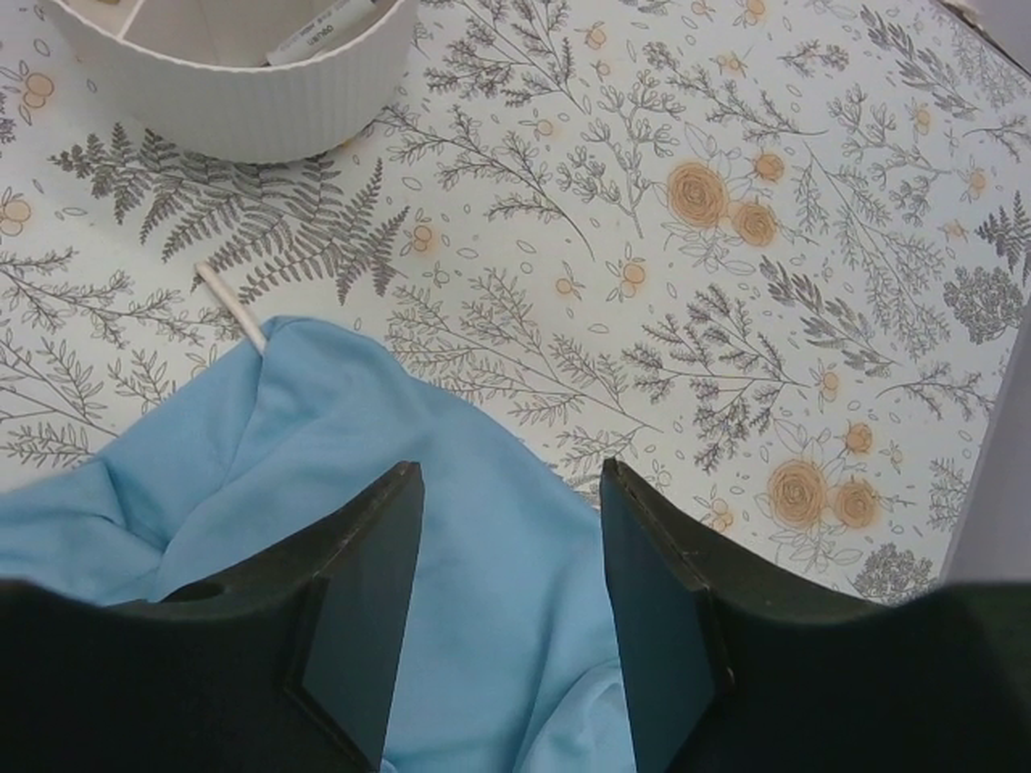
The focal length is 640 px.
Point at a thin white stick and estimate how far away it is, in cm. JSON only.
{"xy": [205, 272], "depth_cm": 28.5}
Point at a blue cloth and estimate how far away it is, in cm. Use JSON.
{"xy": [509, 683], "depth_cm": 29.2}
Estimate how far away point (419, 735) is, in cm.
27.6
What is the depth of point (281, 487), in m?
0.27
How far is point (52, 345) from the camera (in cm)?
27.2
